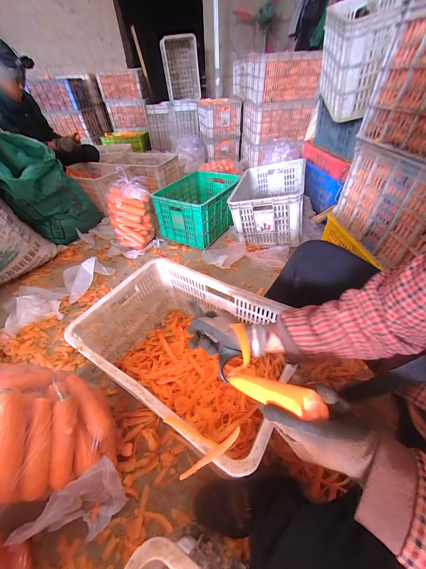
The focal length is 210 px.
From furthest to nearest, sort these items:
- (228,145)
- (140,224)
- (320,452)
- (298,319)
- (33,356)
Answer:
1. (228,145)
2. (140,224)
3. (33,356)
4. (298,319)
5. (320,452)

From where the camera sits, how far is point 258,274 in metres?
1.028

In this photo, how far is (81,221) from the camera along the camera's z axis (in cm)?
129.5

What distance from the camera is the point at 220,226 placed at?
50.42 inches

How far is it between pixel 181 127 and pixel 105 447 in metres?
2.867

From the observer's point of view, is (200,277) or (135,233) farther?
(135,233)

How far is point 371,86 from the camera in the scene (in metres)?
0.782

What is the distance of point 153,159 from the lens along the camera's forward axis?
1906 millimetres

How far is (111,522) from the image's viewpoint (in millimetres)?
472

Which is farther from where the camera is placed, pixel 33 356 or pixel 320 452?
pixel 33 356

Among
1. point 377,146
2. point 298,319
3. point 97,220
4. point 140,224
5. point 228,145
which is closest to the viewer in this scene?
point 298,319

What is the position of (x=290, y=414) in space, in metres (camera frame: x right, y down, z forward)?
(0.099, 0.166, 0.267)

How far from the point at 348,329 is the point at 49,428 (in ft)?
2.064

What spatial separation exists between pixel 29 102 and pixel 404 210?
2.196 m

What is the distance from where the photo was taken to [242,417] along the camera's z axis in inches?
20.07

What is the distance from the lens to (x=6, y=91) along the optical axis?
4.061ft

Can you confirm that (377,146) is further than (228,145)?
No

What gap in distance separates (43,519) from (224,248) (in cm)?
108.2

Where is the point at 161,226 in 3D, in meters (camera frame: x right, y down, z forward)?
(-0.310, -0.347, 1.251)

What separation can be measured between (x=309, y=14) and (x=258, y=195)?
5.092ft

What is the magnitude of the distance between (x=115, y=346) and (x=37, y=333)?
1.357 ft

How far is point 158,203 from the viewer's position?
1.133 meters

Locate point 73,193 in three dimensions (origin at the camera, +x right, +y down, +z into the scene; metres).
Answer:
(-0.842, -0.549, 1.264)
